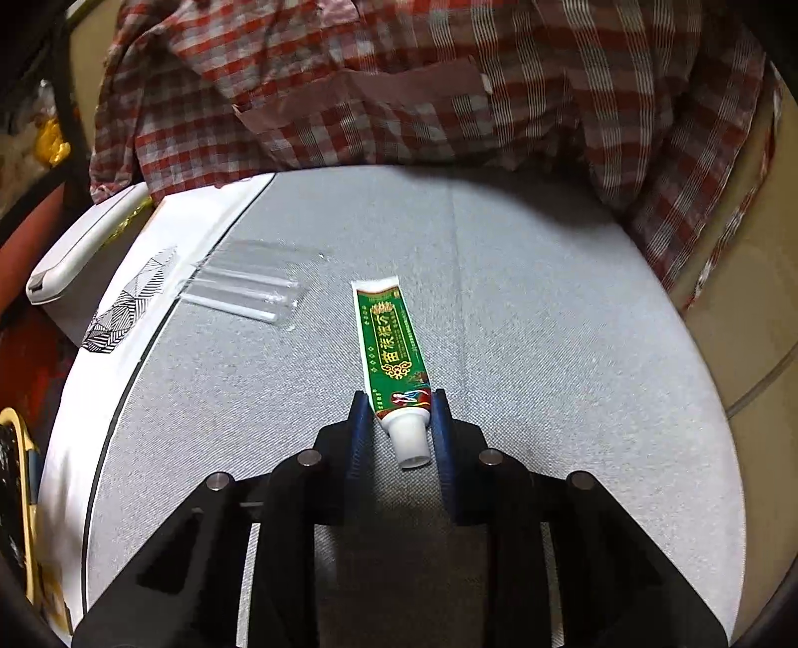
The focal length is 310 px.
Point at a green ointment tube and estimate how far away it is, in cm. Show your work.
Location: (394, 372)
Endpoints: (364, 377), (425, 367)
Size in pixels = √((425 − 364)² + (377 − 367)²) = 62 px
Actual size ≈ 2.8 cm
Depth = focal length × actual size / size in pixels = 310 × 2.8 / 62 = 14.0 cm
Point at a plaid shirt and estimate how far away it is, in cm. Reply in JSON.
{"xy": [417, 68], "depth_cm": 18.7}
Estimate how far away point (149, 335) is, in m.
0.158
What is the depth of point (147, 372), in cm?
14.1
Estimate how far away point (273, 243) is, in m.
0.217
